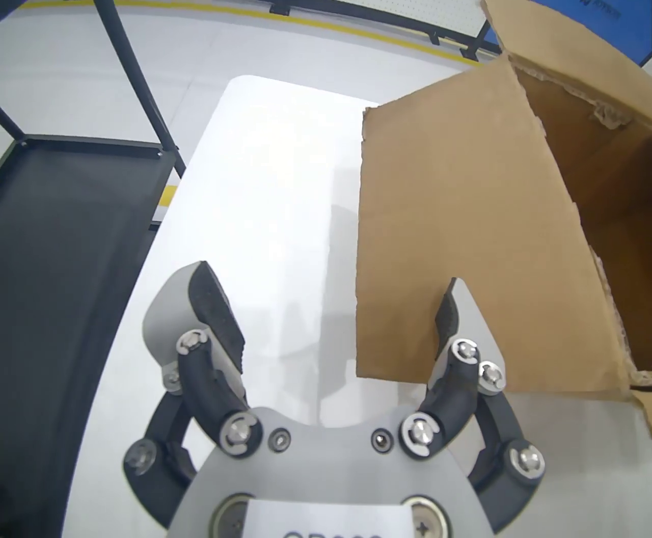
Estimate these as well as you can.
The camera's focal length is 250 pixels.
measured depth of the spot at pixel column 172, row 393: 0.076 metres
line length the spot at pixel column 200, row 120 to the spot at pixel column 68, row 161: 0.792 metres
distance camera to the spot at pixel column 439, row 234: 0.142 metres
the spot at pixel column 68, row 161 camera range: 0.469 metres
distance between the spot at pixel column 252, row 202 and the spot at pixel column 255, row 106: 0.162 metres
